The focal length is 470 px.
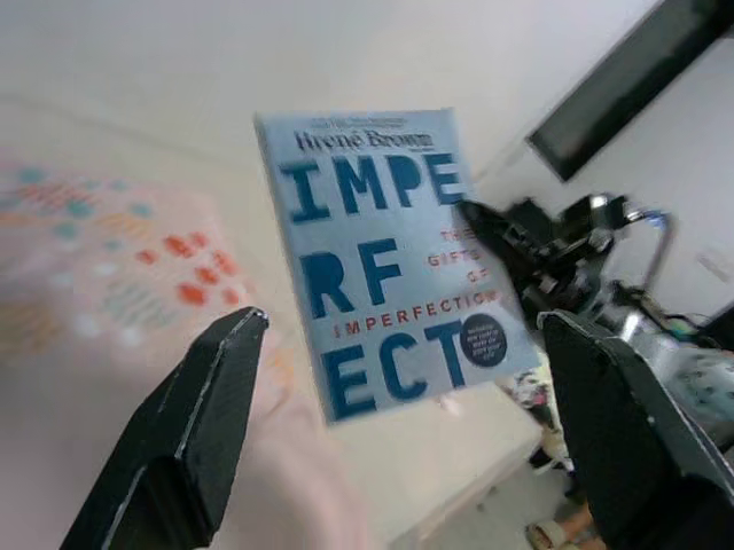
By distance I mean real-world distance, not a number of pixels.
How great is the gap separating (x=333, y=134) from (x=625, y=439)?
28.5 centimetres

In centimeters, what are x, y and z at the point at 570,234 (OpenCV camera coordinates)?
(14.0, -2.7, 32.0)

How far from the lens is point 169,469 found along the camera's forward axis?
0.216 feet

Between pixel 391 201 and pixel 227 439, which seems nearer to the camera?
pixel 227 439

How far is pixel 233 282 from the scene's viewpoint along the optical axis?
0.573 meters

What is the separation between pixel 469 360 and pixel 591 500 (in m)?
0.223

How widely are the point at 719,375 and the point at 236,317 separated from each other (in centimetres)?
33.4

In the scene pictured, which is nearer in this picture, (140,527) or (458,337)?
(140,527)

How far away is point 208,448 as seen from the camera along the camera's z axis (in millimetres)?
75

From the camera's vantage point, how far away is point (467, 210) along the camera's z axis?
13.02 inches

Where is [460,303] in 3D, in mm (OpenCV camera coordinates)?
(62, 20, 312)

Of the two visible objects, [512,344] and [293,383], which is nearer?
[512,344]

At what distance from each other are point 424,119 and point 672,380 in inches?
9.93

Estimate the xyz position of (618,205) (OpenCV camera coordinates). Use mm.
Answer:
(171, -47, 315)

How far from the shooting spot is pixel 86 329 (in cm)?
38.5

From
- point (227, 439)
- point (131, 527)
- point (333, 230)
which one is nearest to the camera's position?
point (131, 527)

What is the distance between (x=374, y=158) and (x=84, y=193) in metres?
0.407

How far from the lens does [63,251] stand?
0.443 metres

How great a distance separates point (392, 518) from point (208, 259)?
1.271 feet

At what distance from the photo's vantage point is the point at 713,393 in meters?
0.302

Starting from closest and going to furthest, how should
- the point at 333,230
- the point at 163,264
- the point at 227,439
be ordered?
the point at 227,439 < the point at 333,230 < the point at 163,264

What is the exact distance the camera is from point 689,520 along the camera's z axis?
64 millimetres

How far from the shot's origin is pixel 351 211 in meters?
0.307
